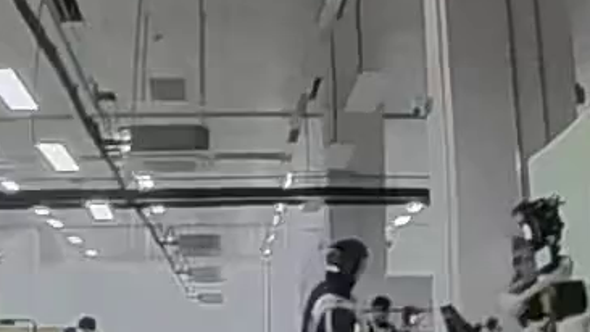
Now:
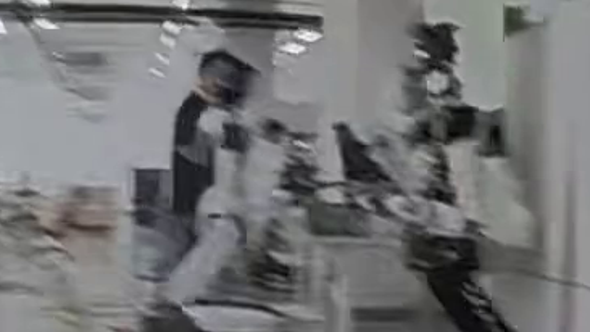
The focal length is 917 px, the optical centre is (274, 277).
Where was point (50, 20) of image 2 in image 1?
[160, 205]
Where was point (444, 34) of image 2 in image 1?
[547, 210]
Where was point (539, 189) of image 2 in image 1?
out of view
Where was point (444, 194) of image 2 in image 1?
out of view
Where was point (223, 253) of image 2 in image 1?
out of view
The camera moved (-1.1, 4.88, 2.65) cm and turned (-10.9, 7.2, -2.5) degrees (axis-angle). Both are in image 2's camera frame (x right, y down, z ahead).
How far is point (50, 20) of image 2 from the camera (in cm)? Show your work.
Match in image 1: (160, 205)
Lens distortion: too large to triangulate
Estimated depth ≈ 759.3 cm
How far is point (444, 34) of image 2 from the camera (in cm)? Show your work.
Match in image 1: (547, 210)
Lens distortion: too large to triangulate
Estimated depth ≈ 311.5 cm
